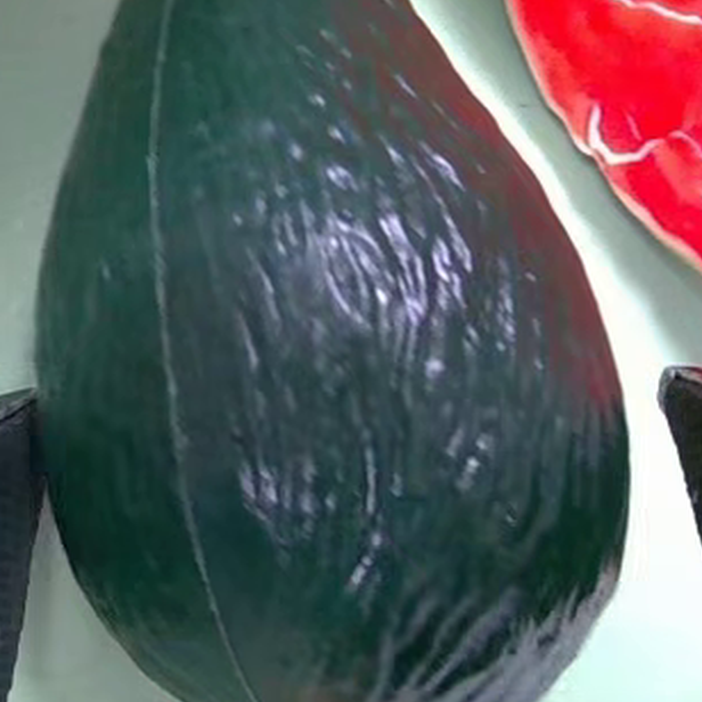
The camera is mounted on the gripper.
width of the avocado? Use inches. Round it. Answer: 2
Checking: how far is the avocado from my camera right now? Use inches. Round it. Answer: 3
